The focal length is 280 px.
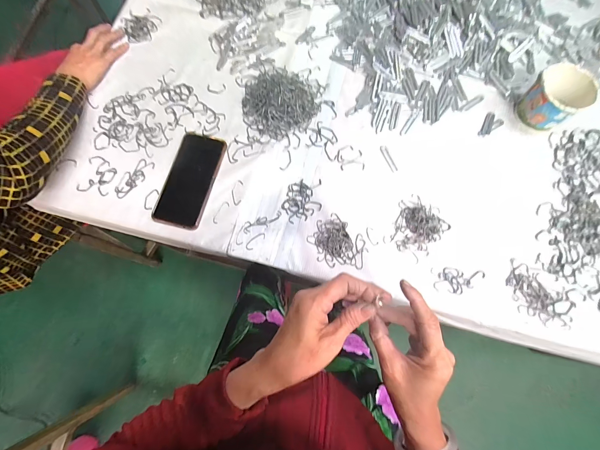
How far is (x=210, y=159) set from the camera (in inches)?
19.34

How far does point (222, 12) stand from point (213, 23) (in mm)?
33

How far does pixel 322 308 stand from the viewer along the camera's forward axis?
247 millimetres

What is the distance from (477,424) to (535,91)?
182.9 centimetres

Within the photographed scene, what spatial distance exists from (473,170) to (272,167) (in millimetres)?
367

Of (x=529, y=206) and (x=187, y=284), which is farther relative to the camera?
(x=187, y=284)

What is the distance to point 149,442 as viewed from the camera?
26.8cm

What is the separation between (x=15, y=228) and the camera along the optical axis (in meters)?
0.517

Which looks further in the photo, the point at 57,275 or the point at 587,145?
the point at 57,275

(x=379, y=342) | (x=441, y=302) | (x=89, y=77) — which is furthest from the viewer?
(x=89, y=77)

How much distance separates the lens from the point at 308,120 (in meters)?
0.520

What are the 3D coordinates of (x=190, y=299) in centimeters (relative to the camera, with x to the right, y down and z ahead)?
(-46.6, 31.8, 119.5)

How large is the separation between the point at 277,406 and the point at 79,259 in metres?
1.260

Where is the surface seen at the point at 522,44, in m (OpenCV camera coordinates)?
(0.440, -0.357, 0.553)

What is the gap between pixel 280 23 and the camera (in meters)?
0.580

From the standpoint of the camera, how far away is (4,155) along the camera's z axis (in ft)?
1.206

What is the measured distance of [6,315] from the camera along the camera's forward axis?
1158 millimetres

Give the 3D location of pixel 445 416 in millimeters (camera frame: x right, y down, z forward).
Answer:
(890, 1174, 1716)

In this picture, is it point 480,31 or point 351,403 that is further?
point 480,31

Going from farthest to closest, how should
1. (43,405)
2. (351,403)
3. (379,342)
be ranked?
1. (43,405)
2. (351,403)
3. (379,342)

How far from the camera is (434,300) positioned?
1.482 feet

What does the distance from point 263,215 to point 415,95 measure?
37.5 cm

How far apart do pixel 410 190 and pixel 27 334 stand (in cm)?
158.3
